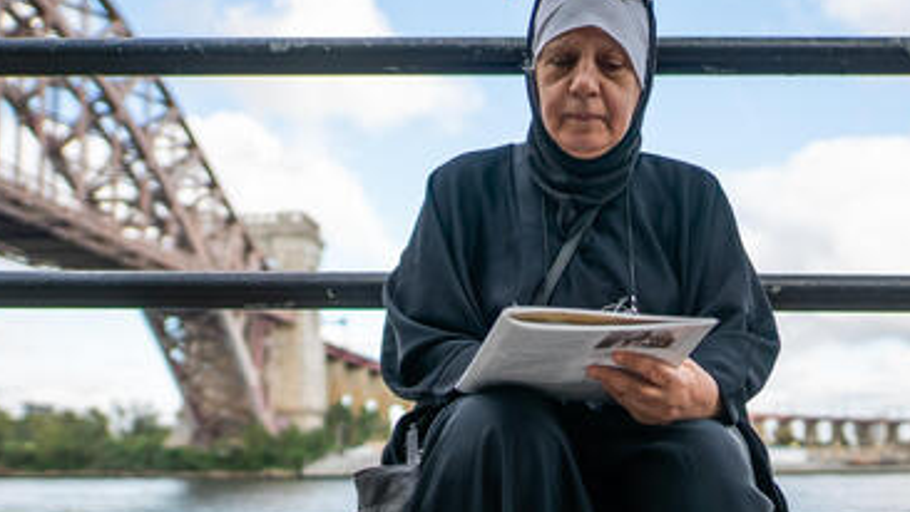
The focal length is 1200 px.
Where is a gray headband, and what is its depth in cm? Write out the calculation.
Position in the image: (597, 16)
Edges: (538, 6), (650, 31)
Size in pixels = √((650 - 538)² + (31 - 6)²) = 115 px
Actual size ≈ 15.2 cm
Distance from the camera = focal length · actual size / size in pixels = 1200 · 15.2 / 115 = 158.6 cm
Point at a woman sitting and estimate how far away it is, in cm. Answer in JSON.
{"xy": [585, 510], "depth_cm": 142.7}
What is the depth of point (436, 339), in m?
1.535
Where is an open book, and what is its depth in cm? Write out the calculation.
Position in the image: (573, 346)
Edges: (468, 366), (712, 326)
Size in pixels = √((712 - 468)² + (366 - 326)²) = 247 px
Actual size ≈ 26.8 cm
Distance from the camera = focal length · actual size / size in pixels = 1200 · 26.8 / 247 = 130.2 cm
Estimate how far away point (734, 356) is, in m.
1.531
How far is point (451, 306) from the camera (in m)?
1.572
